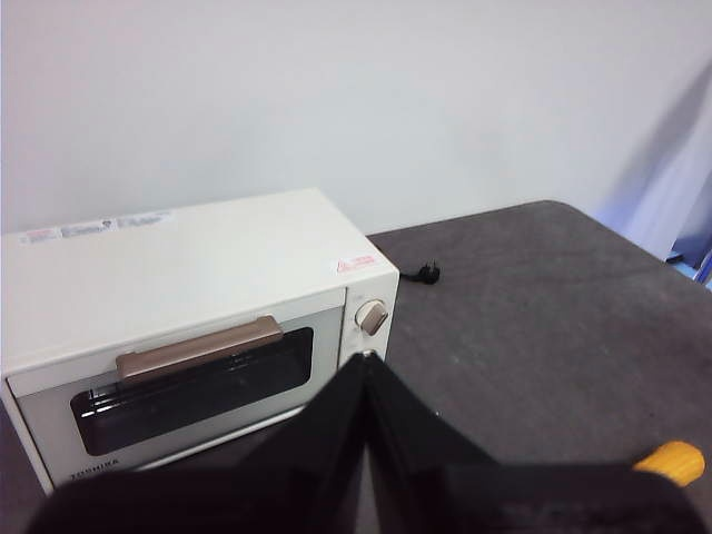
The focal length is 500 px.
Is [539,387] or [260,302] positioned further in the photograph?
[539,387]

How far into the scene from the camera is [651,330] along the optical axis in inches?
32.12

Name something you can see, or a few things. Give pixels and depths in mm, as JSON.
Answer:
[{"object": "dark grey matte table", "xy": [534, 299], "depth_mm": 857}, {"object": "cream-white Toshiba toaster oven", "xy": [188, 279], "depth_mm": 483}]

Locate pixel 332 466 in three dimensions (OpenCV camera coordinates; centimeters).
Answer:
(-0.5, 3.2, 8.0)

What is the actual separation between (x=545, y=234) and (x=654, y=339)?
0.32 m

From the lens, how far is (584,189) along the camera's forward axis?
1231 mm

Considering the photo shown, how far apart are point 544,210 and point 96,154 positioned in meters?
0.89

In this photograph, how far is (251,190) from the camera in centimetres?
81.1

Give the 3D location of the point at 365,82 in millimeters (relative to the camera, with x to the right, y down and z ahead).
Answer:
(1, -292, 798)

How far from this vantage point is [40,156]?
25.32 inches

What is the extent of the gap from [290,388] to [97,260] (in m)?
0.24

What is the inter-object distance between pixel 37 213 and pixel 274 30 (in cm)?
40.2

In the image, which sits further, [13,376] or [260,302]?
[260,302]

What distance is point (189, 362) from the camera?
42.0cm

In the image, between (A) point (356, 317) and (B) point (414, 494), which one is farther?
(A) point (356, 317)

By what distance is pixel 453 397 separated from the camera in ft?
2.17

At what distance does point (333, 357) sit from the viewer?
566 millimetres

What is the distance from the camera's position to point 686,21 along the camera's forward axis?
1.06m
